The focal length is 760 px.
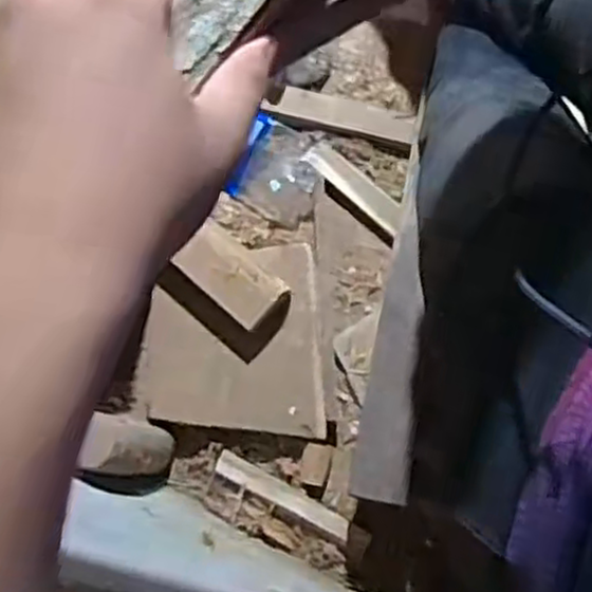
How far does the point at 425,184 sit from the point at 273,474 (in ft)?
1.652

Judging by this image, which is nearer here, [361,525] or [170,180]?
[170,180]

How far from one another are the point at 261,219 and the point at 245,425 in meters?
0.282

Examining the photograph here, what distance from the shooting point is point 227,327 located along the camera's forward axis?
985 mm

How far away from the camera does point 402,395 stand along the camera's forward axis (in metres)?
0.939

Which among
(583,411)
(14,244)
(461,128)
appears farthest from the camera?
(461,128)

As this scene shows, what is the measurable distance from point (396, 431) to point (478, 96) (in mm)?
420

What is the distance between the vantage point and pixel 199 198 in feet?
0.766

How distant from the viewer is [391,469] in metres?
0.892

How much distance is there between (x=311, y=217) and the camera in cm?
108.3

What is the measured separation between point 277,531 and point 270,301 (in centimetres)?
27.1

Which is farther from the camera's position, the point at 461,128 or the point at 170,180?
the point at 461,128

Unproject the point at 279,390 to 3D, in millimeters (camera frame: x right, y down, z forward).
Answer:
(-18, 116, 1005)

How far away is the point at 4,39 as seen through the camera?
213mm

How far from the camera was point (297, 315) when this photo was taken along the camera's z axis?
1035 millimetres

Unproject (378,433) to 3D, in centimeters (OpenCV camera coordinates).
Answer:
(9.9, 15.6, 91.1)

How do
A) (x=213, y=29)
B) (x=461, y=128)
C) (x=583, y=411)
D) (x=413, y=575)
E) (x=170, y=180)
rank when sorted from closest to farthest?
1. (x=170, y=180)
2. (x=213, y=29)
3. (x=583, y=411)
4. (x=461, y=128)
5. (x=413, y=575)

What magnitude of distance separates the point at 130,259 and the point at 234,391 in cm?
80.0

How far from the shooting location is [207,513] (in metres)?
0.992

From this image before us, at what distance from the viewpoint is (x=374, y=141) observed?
1.071 m

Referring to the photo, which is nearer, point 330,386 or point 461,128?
point 461,128

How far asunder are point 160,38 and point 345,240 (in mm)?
847

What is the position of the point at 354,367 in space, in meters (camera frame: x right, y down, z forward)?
(0.080, 0.090, 1.016)
